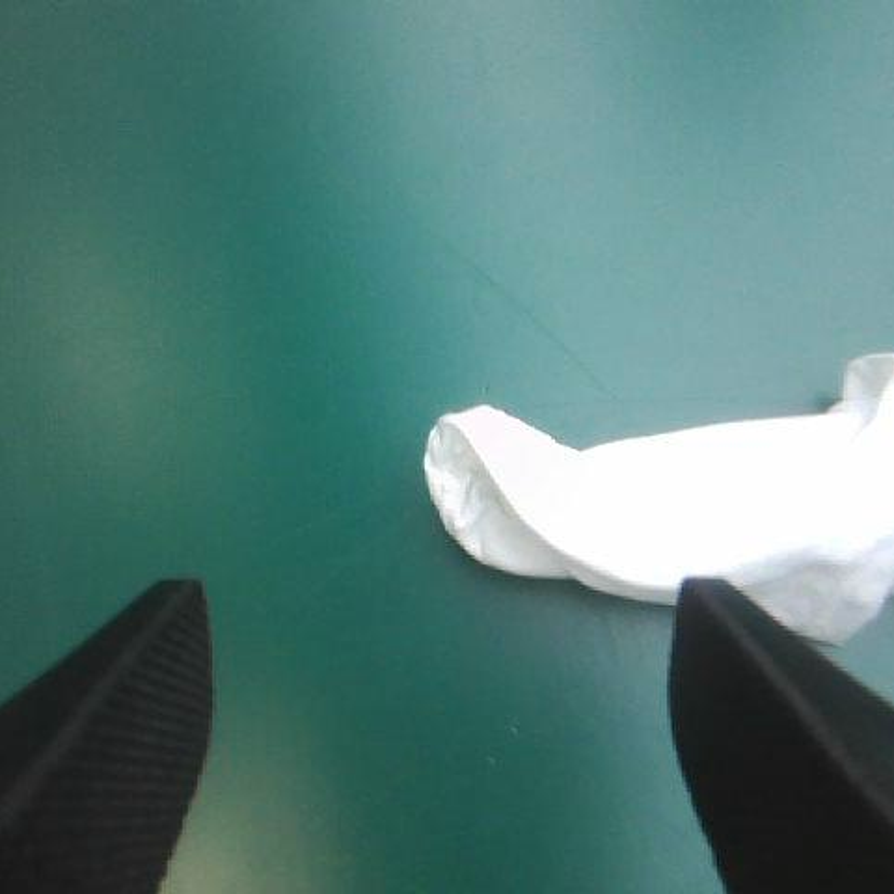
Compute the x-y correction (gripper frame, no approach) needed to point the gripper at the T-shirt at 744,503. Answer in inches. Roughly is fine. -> 4 in right, 3 in down.
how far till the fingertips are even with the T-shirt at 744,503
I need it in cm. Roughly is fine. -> Roughly 19 cm.
